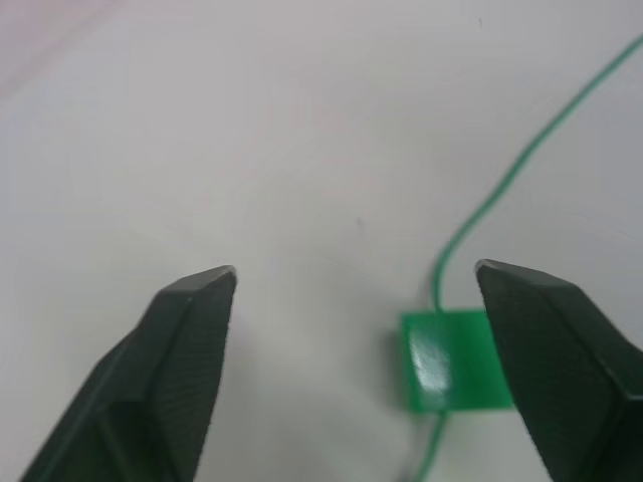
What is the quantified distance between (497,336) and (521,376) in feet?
0.041

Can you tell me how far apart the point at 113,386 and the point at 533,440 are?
0.256ft

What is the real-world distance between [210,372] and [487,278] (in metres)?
0.066

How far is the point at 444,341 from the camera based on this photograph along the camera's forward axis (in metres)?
0.110

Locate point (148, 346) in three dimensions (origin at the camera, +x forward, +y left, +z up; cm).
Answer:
(6.2, 2.8, -1.7)

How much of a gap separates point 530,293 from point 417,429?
6.6cm

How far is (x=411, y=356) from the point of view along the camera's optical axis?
0.110m

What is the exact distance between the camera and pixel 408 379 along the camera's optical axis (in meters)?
0.109

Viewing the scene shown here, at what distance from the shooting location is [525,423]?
0.264 ft

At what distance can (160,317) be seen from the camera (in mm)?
67

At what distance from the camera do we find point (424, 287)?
0.141 meters

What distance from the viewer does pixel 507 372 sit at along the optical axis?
0.087 meters

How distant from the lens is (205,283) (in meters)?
0.081

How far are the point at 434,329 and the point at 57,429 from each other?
0.291 feet

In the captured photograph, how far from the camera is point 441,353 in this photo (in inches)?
4.29

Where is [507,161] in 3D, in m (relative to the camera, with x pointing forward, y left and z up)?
(0.164, -0.077, 0.033)

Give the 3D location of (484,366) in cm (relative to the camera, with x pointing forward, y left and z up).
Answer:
(10.6, -4.4, -3.4)
